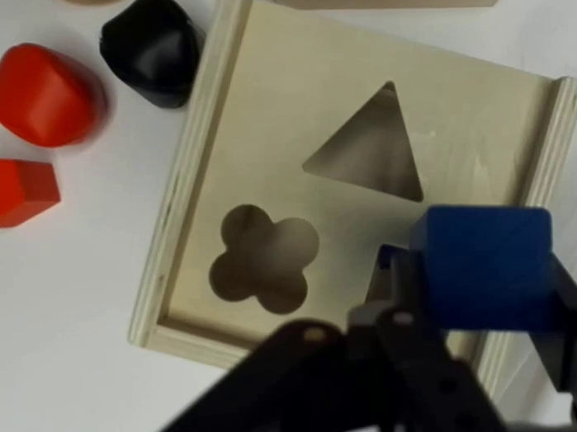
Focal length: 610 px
If you cut the picture in two and binned the half with the blue block @ [479, 246], which half, right or left, did you bin?
=> right
Does the blue block @ [479, 246] come before or after the image centre in a right-to-left scan?
=> before
